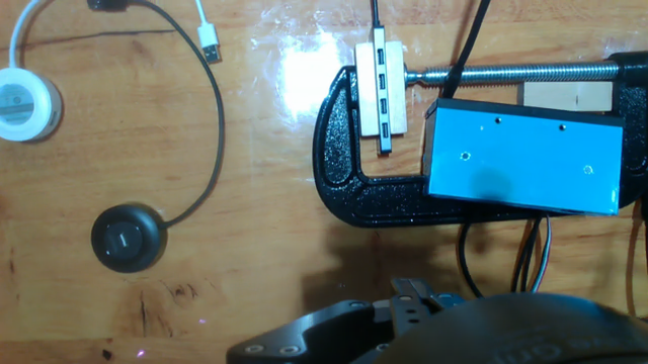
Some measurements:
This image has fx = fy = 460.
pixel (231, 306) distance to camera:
0.419 m
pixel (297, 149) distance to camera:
0.408 m
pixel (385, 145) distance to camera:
0.381 m
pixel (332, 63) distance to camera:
0.402 m
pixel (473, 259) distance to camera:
0.417 m
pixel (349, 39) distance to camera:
0.400 m
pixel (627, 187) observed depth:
0.405 m
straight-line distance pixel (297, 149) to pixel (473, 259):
0.189 m
